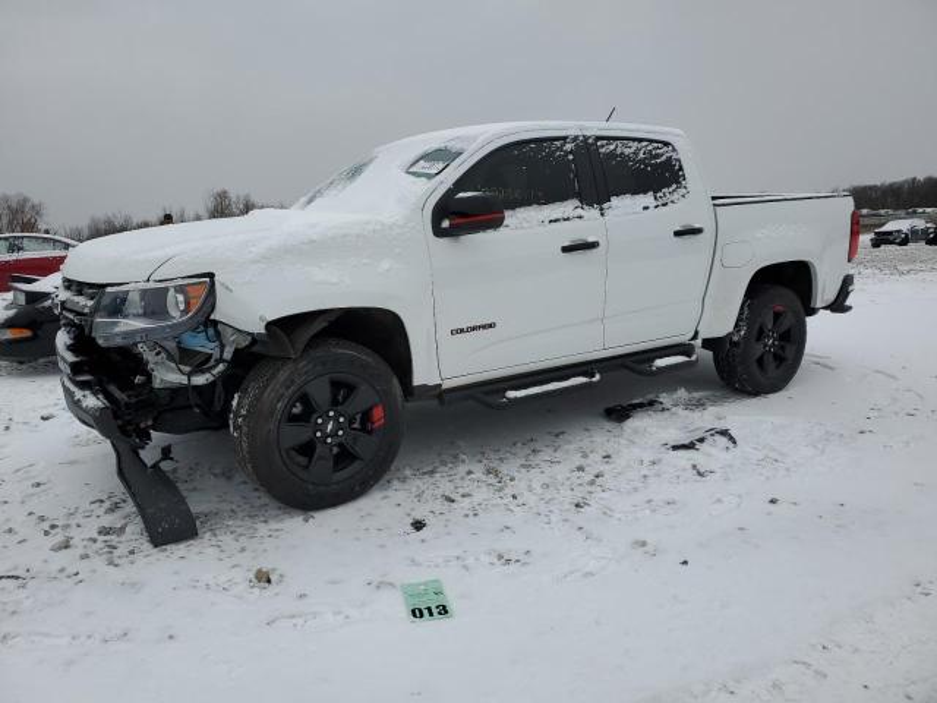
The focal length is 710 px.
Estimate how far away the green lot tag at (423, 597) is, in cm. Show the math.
Edge pixels: (404, 605), (447, 597)
Actual span ≈ 17.3 cm
Span in pixels = √((447 - 404)² + (605 - 597)²) = 44 px
Depth = focal length · actual span / span in pixels = 710 · 17.3 / 44 = 279.2 cm
